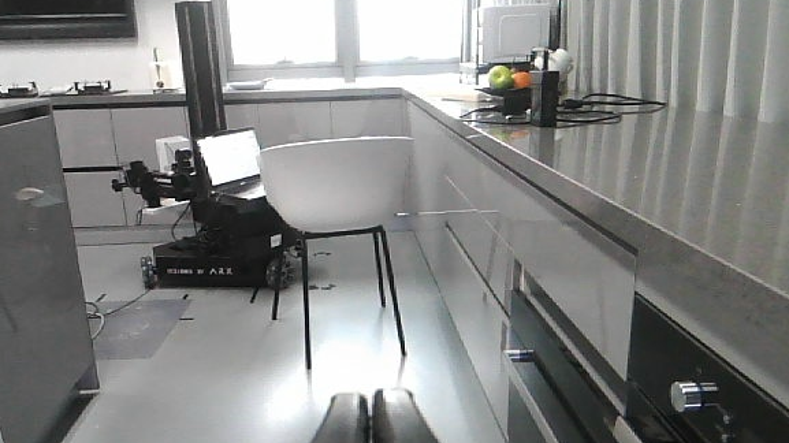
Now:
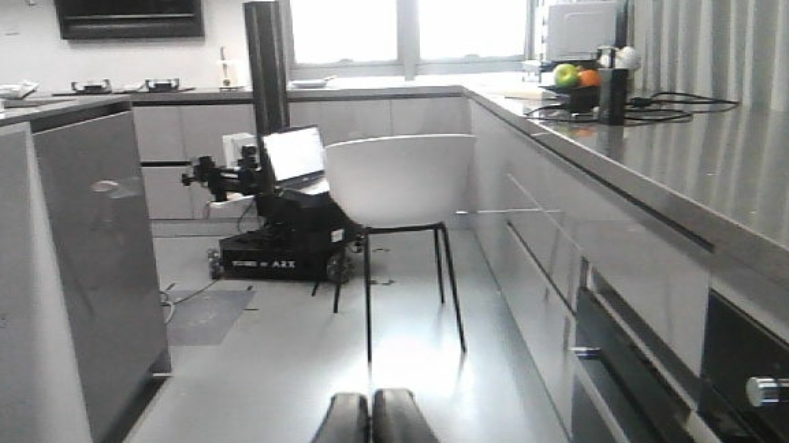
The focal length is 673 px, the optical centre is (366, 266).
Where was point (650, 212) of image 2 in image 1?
[579, 216]
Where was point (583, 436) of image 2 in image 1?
[518, 439]
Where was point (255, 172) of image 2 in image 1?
[189, 177]
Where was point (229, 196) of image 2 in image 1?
[162, 201]
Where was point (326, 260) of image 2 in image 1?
[265, 266]
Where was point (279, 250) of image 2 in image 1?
[216, 257]
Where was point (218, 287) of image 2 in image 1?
[151, 297]
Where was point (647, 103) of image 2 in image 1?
[579, 104]
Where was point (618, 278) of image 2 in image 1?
[550, 279]
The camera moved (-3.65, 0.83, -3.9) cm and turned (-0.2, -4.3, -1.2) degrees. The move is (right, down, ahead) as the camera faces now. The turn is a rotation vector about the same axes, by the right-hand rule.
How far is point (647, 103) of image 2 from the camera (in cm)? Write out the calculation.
In image 1: (579, 104)
Lens distortion: small
With the camera's turn undone = (579, 104) rotated by (0.2, 4.3, 1.2) degrees = (640, 102)
Disparity in x = 640 − 647 = -7 px, too small to triangulate
Estimated depth ≈ 199.9 cm
